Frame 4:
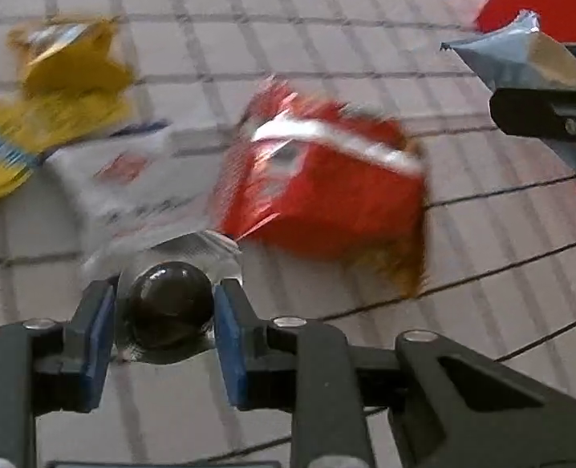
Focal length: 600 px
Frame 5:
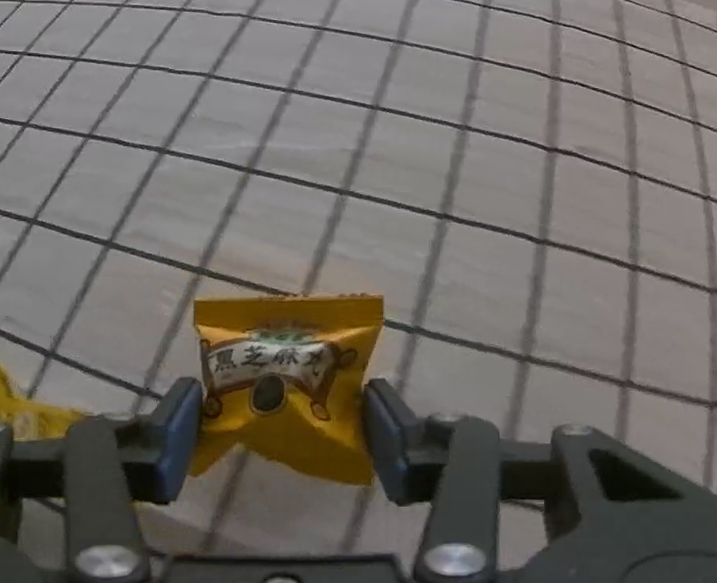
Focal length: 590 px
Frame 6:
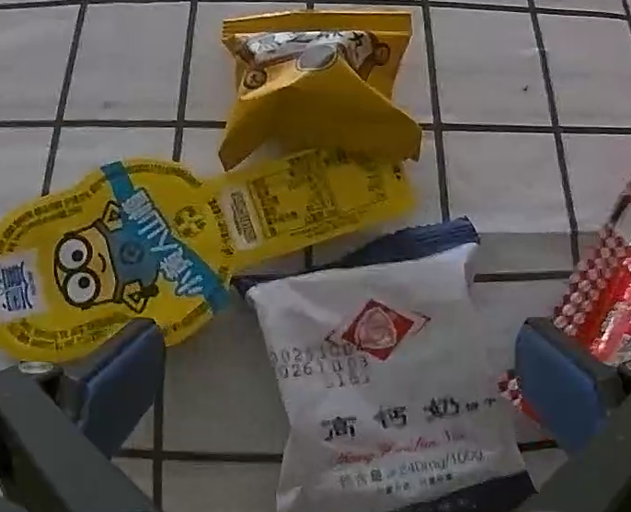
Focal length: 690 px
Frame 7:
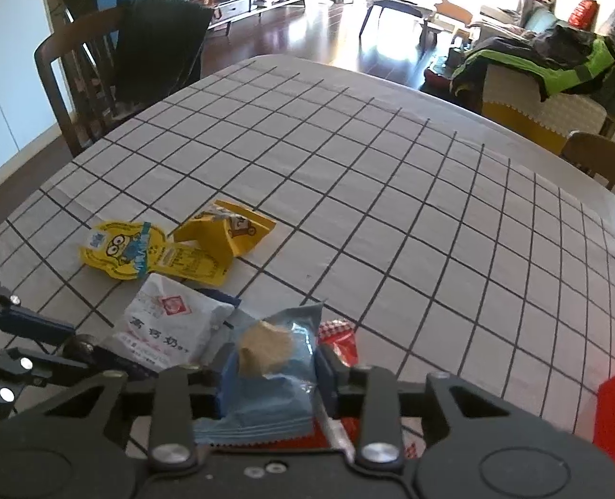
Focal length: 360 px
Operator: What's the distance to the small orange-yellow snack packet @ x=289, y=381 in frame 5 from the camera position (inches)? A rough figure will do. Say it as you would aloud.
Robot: Five inches.
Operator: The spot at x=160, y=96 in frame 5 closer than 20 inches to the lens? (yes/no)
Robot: Yes.
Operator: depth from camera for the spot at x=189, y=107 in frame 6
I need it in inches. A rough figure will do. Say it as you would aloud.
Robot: Eight inches.
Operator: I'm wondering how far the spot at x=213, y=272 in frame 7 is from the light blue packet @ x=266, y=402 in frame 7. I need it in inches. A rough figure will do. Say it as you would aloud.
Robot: Five inches.
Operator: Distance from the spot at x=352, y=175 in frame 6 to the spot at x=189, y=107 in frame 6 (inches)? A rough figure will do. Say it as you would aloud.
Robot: Two inches.
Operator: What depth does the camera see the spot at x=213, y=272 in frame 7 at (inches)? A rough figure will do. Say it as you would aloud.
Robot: Nine inches.
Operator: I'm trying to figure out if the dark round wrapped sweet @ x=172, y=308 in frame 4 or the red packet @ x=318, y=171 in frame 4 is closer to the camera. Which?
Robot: The dark round wrapped sweet.
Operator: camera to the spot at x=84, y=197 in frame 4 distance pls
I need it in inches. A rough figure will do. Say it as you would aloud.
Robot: Nine inches.
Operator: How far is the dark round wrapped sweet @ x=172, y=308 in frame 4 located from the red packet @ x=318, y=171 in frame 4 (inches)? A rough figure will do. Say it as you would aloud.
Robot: Six inches.
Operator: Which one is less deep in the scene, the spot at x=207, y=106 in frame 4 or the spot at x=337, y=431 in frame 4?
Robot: The spot at x=337, y=431 in frame 4.
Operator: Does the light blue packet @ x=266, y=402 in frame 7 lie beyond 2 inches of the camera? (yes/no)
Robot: Yes.
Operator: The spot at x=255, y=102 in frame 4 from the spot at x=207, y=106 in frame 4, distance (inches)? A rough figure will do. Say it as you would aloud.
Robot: One inch.
